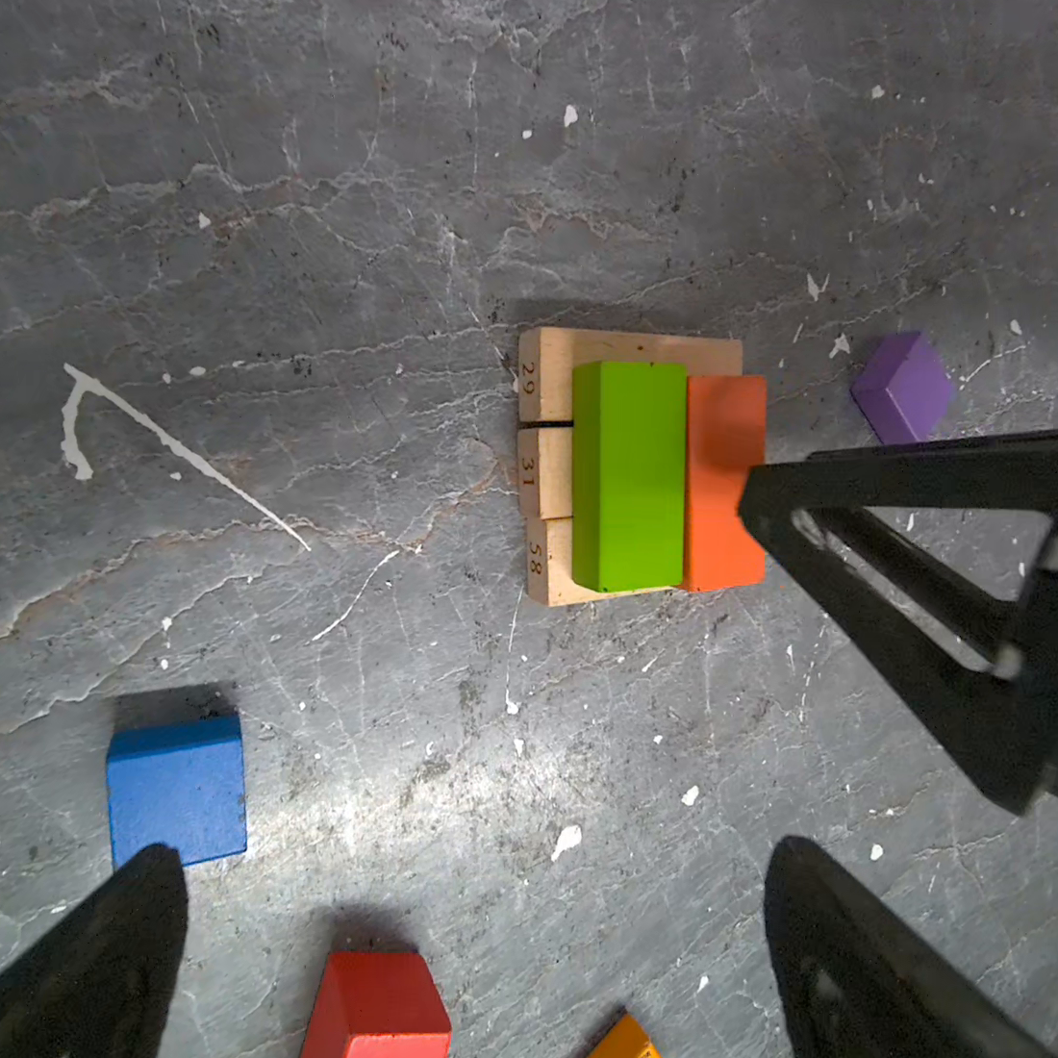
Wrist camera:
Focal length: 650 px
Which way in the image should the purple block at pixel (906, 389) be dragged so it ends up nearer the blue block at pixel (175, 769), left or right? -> left
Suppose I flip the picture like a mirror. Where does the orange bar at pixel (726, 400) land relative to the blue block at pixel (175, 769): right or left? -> left
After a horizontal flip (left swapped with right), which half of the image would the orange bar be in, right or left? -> left
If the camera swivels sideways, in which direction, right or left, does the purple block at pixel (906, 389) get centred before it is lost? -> right
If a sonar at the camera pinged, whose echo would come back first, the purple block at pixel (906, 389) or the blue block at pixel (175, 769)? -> the blue block
